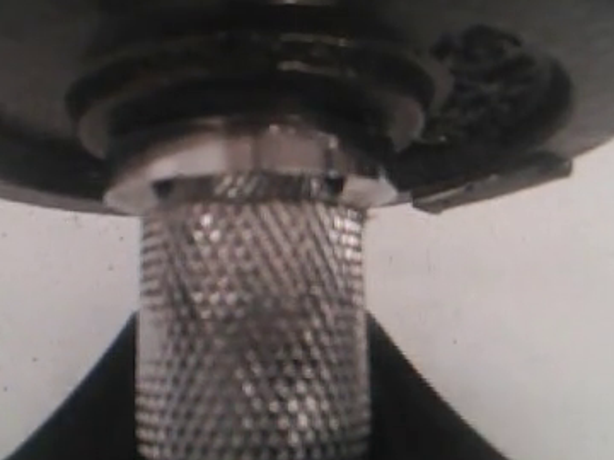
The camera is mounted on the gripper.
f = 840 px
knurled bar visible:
yes
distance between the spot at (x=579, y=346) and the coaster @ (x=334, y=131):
no coaster in this image
